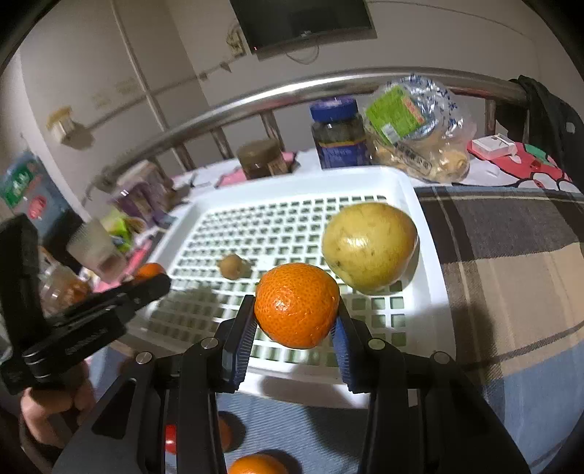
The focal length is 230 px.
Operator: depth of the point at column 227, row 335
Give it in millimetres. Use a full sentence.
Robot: From the viewpoint of this photo, the point at column 227, row 335 is 81 mm away.
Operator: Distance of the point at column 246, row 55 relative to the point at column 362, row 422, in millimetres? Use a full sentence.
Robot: Between the point at column 362, row 422 and the point at column 246, row 55, the distance is 1713 mm.
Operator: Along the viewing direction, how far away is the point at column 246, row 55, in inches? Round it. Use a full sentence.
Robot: The z-distance from the camera to the point at column 246, row 55 is 43 in.
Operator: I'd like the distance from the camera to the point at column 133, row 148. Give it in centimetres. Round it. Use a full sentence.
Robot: The camera is separated from the point at column 133, row 148 by 87 cm.
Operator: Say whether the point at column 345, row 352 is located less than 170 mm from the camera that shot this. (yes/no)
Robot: yes
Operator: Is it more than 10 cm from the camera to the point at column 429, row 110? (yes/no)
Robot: yes
